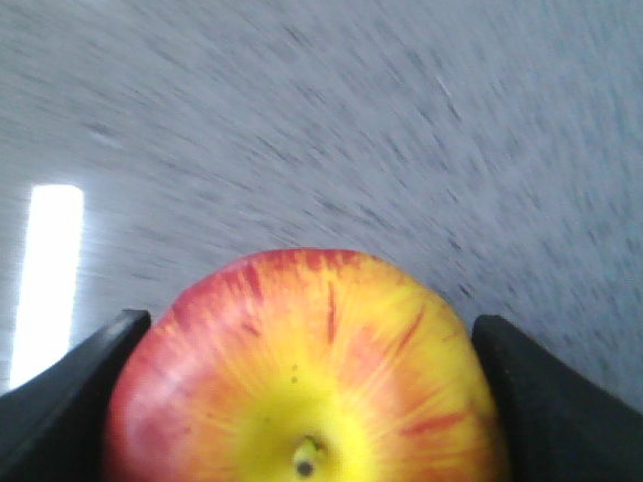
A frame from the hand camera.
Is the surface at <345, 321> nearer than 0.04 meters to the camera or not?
No

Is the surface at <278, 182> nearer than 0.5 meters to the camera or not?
Yes

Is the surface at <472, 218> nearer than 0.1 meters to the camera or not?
No

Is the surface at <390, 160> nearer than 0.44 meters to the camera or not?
Yes

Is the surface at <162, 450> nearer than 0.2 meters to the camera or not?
Yes

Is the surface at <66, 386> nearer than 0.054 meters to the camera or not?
No

